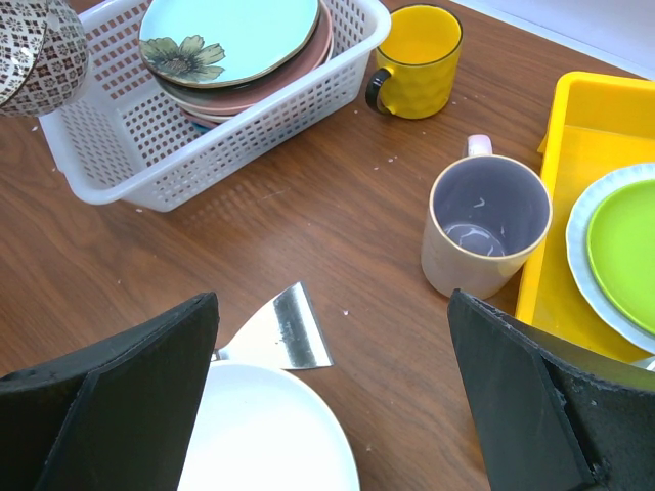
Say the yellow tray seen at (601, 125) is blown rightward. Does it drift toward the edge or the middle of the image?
The edge
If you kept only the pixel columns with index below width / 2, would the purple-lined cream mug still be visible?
No
